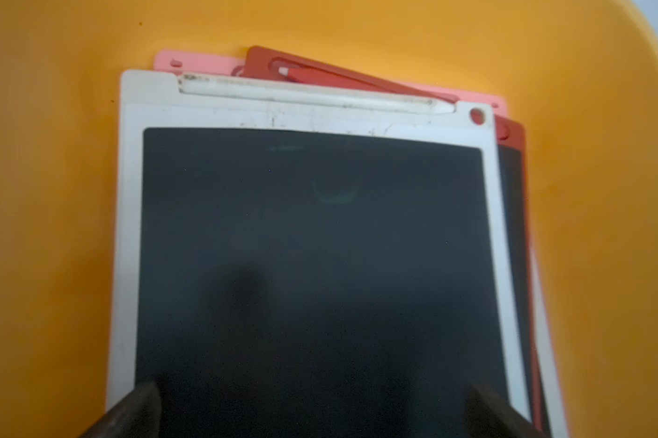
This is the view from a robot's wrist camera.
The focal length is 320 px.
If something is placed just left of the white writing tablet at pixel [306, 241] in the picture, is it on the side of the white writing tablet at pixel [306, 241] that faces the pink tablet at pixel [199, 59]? Yes
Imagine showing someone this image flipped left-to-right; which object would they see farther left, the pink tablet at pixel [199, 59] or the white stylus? The white stylus
